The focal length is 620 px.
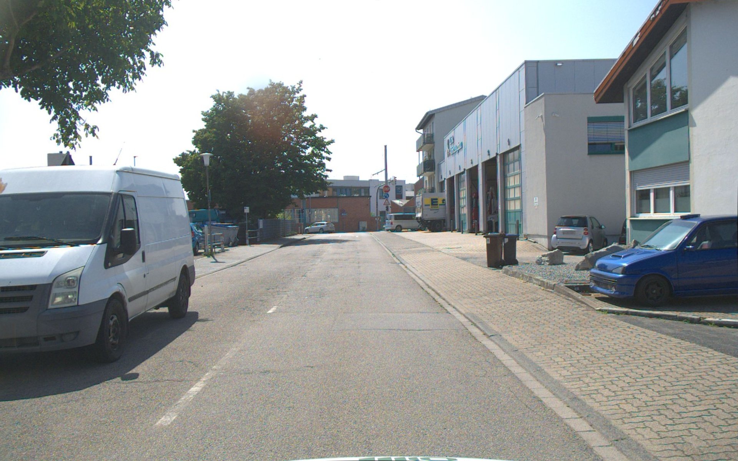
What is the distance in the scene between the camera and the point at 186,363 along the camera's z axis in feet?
22.6

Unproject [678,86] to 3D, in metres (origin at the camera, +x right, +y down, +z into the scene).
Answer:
(9.64, -4.25, 19.72)

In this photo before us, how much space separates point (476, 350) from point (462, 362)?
29.2 inches

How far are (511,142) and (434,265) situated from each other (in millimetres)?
16553

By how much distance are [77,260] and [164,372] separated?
58.4 inches

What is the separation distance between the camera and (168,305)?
10.4 m

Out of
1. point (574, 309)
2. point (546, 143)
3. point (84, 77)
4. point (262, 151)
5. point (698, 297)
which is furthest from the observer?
point (262, 151)

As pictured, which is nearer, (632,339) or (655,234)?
(632,339)

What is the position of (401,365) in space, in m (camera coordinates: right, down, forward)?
(0.28, 1.42, 6.62)

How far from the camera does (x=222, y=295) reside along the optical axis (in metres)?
13.3

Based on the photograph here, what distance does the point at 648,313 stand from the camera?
928cm

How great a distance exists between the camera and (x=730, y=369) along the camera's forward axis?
5.77 metres

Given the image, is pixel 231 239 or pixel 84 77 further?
pixel 231 239

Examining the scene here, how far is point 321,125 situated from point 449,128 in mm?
16818

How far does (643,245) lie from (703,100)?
690cm

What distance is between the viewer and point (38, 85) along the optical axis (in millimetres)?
14357

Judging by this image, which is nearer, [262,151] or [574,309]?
[574,309]

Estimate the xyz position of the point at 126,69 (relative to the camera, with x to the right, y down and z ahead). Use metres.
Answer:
(-6.22, -3.76, 15.53)

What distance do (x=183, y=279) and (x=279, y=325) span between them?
80.3 inches

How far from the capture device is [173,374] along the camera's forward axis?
651cm

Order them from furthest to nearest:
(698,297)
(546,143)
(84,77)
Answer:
1. (546,143)
2. (84,77)
3. (698,297)

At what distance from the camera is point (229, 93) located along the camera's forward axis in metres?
48.9

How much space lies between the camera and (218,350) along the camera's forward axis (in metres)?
7.52
